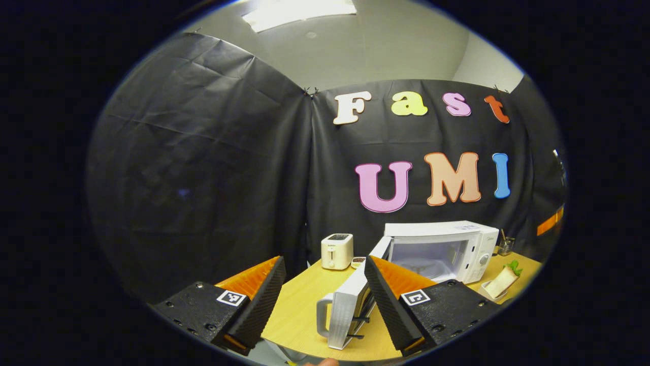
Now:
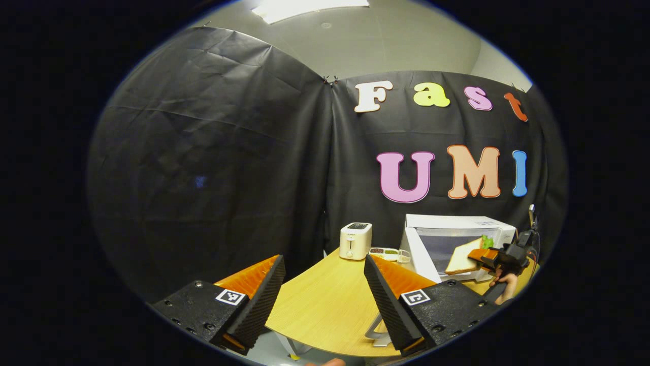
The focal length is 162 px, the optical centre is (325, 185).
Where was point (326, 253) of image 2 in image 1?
[309, 263]
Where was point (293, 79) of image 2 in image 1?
[273, 92]
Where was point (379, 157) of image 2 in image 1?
[357, 169]
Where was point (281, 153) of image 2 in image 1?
[259, 167]
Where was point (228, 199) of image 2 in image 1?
[208, 212]
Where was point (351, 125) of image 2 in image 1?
[330, 138]
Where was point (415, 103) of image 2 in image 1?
[392, 113]
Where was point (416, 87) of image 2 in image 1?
[394, 97]
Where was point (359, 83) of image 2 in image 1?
[339, 95]
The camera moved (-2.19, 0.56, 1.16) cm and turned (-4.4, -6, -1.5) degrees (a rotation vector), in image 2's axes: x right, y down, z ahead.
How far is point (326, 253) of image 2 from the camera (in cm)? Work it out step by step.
Same point in image 1: (309, 263)
Lens distortion: too large to triangulate
Depth by eye ≈ 95.4 cm
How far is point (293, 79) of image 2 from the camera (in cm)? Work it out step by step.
Same point in image 1: (273, 92)
Lens distortion: too large to triangulate
Depth by eye ≈ 71.0 cm
